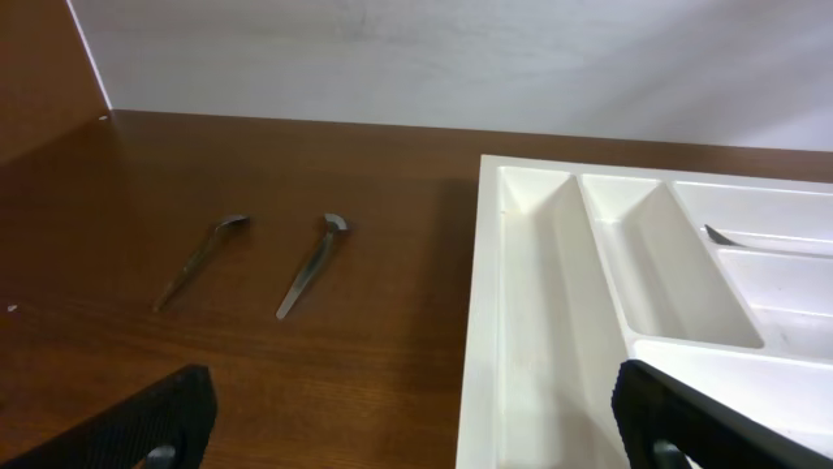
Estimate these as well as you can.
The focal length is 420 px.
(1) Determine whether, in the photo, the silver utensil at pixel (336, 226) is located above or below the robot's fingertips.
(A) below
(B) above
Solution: B
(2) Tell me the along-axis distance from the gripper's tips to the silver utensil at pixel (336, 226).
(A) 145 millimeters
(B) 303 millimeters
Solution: B
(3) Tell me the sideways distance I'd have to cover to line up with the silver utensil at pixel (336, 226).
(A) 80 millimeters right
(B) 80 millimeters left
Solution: B
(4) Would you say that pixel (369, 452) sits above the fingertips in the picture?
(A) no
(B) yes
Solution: A
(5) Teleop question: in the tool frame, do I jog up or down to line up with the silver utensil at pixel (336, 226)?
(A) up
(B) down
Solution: B
